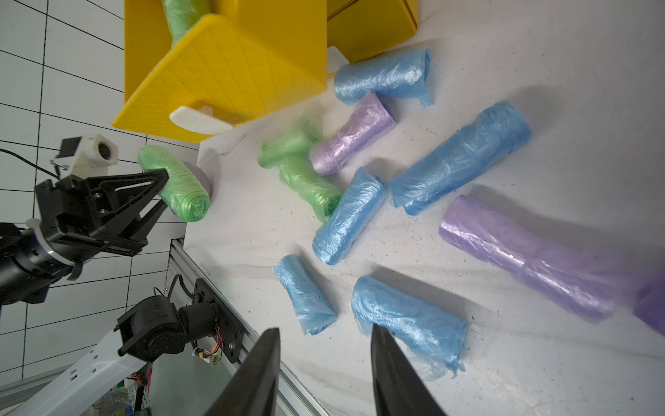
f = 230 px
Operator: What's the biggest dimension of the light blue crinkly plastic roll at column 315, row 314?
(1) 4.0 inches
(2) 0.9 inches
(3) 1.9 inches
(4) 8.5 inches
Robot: (1) 4.0 inches
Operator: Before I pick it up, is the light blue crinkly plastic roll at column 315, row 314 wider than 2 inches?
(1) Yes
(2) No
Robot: (2) No
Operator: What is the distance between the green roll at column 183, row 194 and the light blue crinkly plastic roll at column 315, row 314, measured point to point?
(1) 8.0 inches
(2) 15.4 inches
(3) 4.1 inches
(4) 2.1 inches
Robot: (1) 8.0 inches
